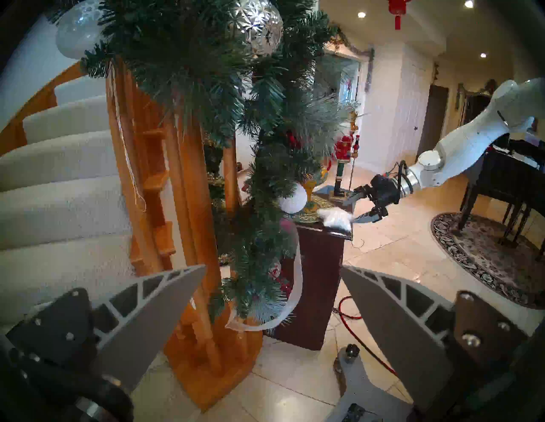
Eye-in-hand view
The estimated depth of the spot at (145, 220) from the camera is 41.4 cm.
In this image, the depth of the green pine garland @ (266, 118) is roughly 29.0 cm.
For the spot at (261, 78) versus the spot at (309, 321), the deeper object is the spot at (309, 321).
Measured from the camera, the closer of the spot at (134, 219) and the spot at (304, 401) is the spot at (134, 219).
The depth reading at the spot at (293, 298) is 45.8 cm.
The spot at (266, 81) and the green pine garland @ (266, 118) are 5.2 cm apart.
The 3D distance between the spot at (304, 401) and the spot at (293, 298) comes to 65.9 cm.
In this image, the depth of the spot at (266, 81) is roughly 27.9 cm.
